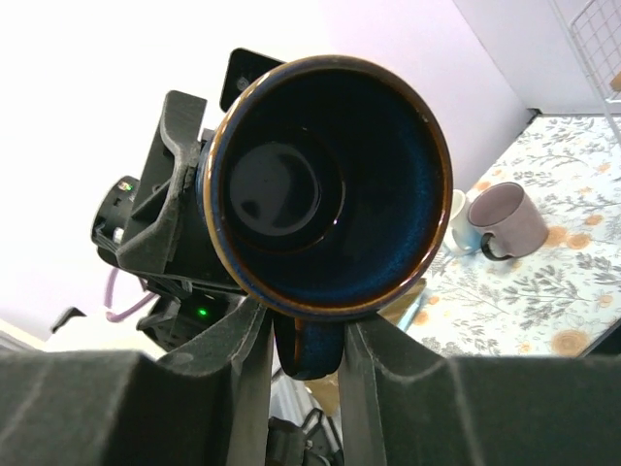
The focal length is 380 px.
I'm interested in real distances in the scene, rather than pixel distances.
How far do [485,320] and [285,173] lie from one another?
52.2 cm

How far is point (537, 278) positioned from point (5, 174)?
864 millimetres

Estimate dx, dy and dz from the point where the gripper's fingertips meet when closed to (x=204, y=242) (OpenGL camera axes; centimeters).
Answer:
(-5.2, 1.7, -4.1)

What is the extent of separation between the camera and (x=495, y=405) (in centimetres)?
3.1

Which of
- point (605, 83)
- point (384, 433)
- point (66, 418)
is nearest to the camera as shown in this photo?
point (66, 418)

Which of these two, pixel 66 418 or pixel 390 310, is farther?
pixel 390 310

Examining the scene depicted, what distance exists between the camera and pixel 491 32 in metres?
0.726

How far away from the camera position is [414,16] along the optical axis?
2.379 ft

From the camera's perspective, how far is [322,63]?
0.307 feet

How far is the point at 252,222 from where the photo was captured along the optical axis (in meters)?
0.139

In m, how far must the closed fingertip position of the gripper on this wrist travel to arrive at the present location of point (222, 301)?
0.180

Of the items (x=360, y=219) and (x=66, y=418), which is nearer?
(x=66, y=418)

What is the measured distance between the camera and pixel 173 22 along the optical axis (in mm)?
635

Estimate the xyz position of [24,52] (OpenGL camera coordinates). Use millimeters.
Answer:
(-453, 292, -598)

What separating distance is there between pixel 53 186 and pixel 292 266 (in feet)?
2.294

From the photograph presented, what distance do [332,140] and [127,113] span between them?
643mm

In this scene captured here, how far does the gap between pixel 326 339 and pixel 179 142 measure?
12.0 cm

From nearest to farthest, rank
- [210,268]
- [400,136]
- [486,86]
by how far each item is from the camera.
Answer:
[400,136] < [210,268] < [486,86]

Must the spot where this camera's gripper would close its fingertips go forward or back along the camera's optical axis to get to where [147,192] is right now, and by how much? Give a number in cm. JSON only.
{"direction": "forward", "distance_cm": 4.0}

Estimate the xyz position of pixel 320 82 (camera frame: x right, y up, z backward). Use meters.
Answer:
(0.003, 0.042, -0.103)

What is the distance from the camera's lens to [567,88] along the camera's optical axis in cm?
69.0

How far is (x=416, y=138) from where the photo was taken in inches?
4.22

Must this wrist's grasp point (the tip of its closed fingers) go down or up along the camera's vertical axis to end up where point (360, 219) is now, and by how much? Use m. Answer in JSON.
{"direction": "up", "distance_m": 0.025}

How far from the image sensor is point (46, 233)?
2.226 feet

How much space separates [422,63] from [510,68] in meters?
0.183

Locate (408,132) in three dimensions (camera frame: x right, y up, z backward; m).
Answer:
(0.028, 0.030, -0.109)

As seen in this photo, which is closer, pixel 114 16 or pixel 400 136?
pixel 400 136
